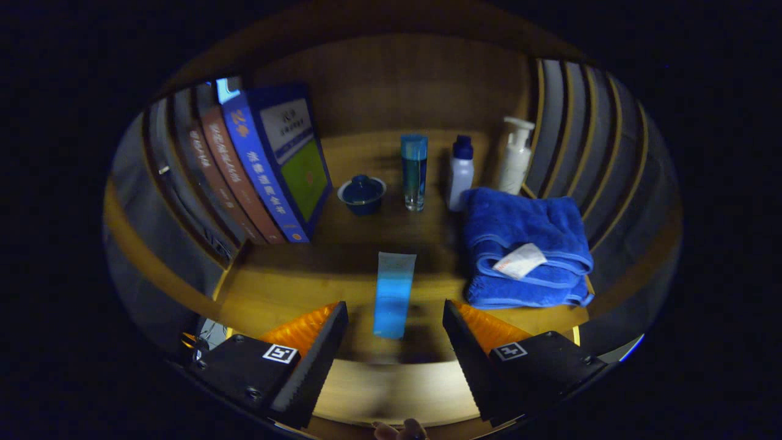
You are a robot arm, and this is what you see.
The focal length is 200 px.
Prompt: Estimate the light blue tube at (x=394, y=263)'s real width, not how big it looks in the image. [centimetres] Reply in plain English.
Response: Maybe 3.6 cm.

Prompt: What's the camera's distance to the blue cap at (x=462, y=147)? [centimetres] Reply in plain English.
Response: About 22.8 cm from the camera.

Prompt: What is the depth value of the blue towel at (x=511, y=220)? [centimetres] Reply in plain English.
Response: 18.3 cm.

